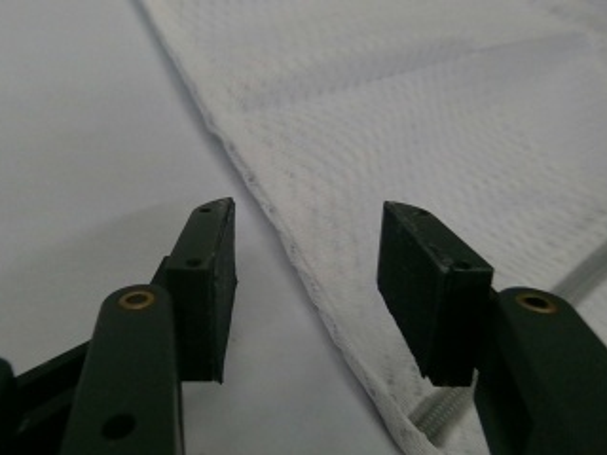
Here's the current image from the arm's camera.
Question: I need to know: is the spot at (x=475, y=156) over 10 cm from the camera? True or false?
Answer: True.

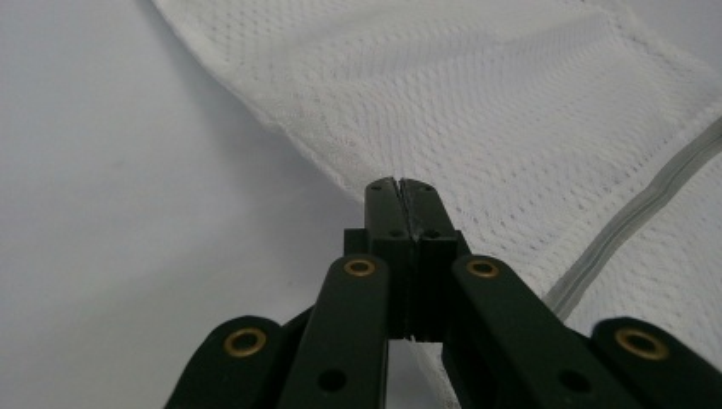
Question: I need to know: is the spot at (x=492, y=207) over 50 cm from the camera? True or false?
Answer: False.

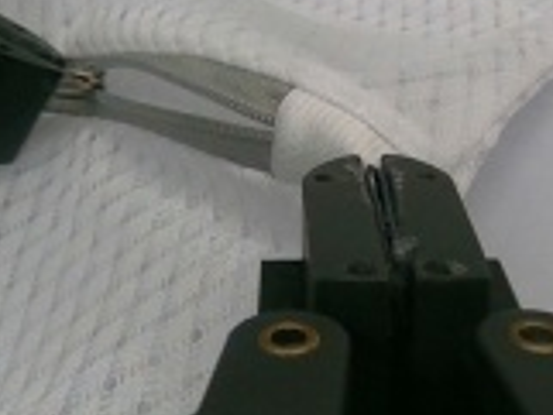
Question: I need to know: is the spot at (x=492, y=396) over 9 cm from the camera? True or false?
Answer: False.

